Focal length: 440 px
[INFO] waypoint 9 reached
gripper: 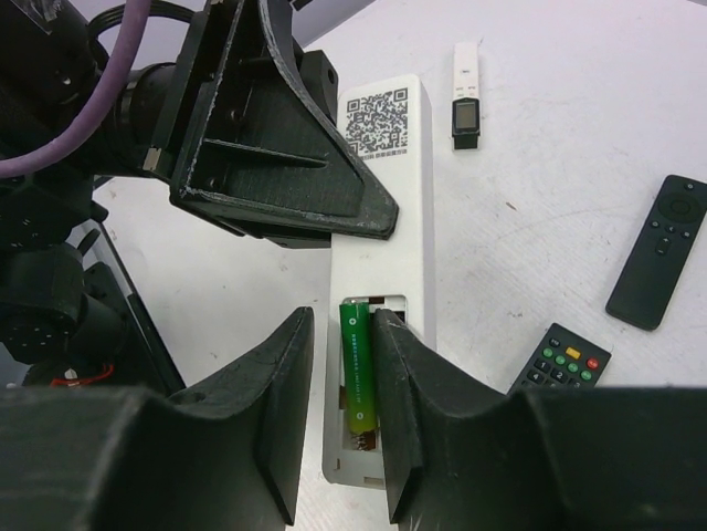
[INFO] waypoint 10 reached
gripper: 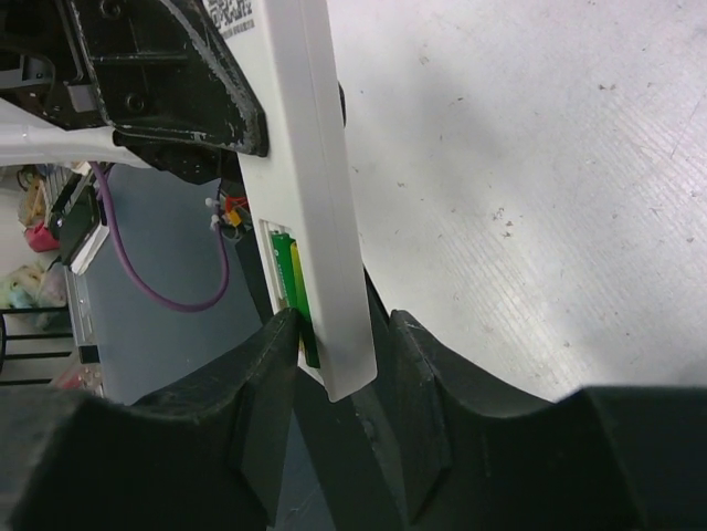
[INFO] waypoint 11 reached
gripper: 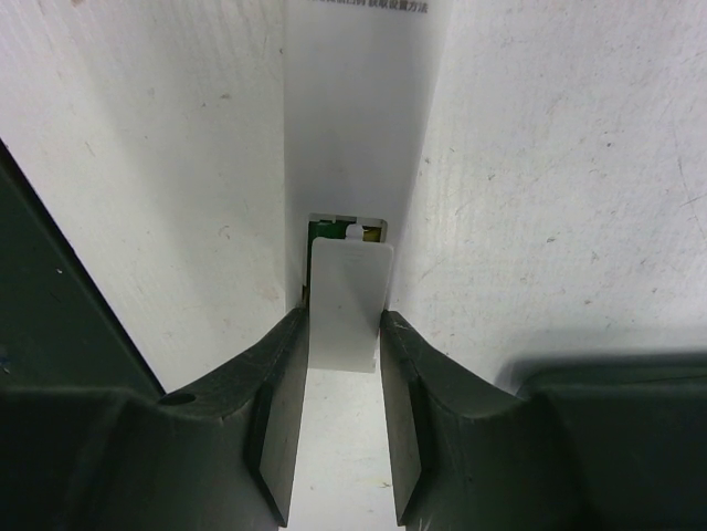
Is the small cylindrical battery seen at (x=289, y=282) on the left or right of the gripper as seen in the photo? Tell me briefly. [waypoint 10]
From what I can see, left.
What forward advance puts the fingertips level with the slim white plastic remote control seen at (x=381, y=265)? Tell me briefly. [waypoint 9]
Something like 16 mm.
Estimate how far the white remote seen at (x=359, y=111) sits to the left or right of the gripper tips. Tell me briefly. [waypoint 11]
Something like 5 mm right.
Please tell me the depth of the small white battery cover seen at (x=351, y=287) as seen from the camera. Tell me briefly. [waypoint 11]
I'd estimate 136 mm.
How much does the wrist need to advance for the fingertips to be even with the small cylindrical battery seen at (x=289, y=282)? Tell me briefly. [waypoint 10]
Around 5 mm forward.
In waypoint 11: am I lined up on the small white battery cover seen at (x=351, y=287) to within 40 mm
Yes
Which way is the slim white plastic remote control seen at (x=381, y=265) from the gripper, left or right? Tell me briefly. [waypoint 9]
The answer is right.
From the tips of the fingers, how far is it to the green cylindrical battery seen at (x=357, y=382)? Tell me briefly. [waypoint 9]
It measures 22 mm.
